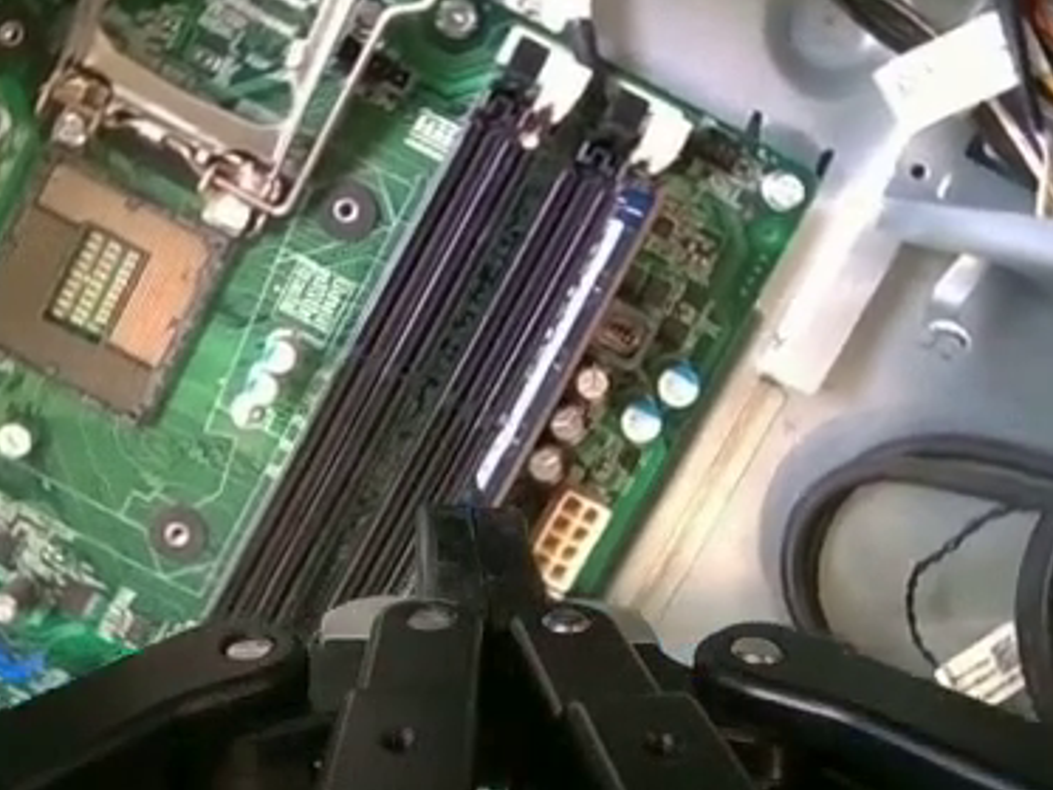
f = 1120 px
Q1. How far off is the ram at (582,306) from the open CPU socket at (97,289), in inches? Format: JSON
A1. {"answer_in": 3.8}

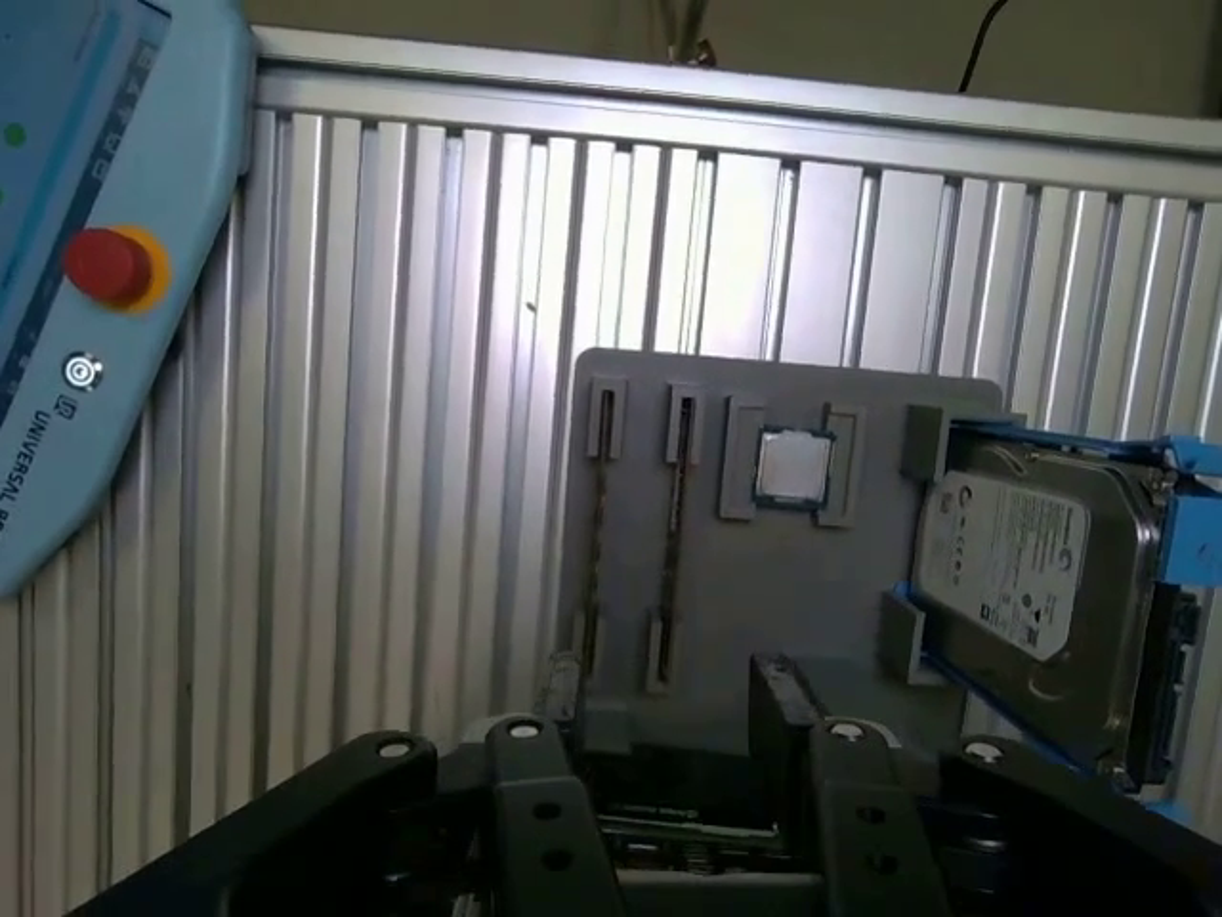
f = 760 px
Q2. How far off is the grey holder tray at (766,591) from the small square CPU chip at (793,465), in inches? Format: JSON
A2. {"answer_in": 2.6}

